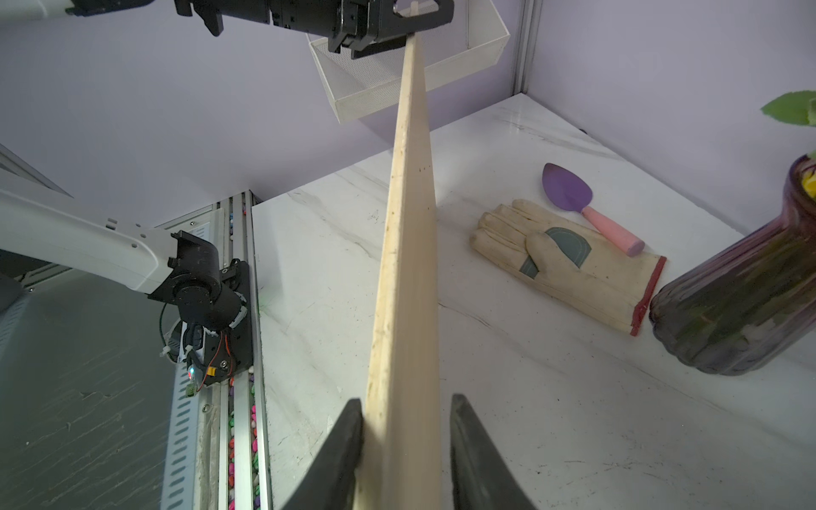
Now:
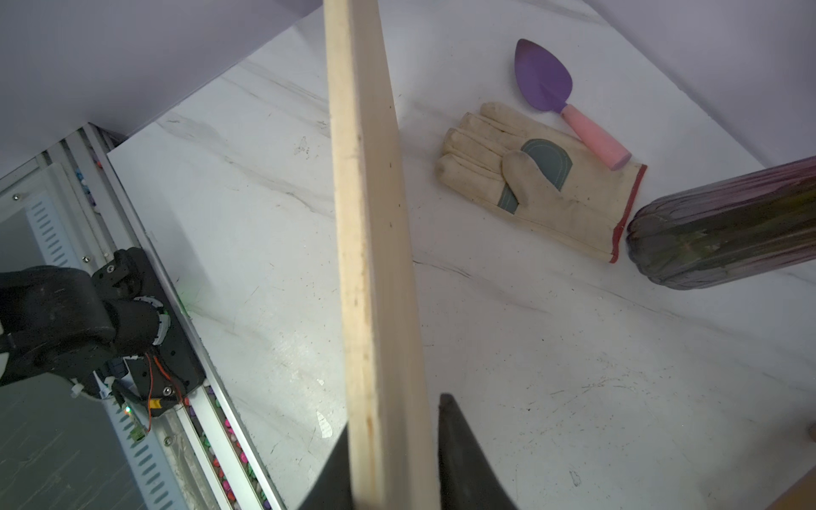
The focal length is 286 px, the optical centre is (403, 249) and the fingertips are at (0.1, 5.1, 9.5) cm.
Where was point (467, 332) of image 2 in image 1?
[480, 375]
